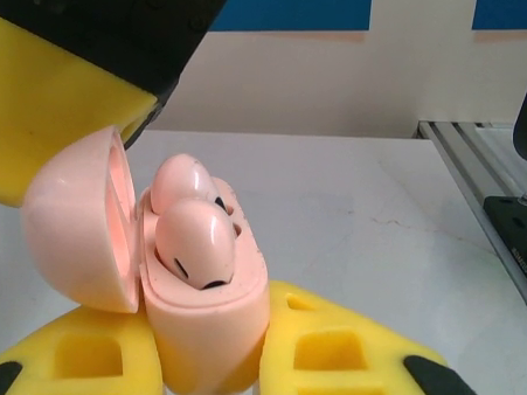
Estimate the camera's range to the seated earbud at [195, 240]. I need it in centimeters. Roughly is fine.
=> 7 centimeters
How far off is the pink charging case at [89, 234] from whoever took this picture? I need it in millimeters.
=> 63 millimeters
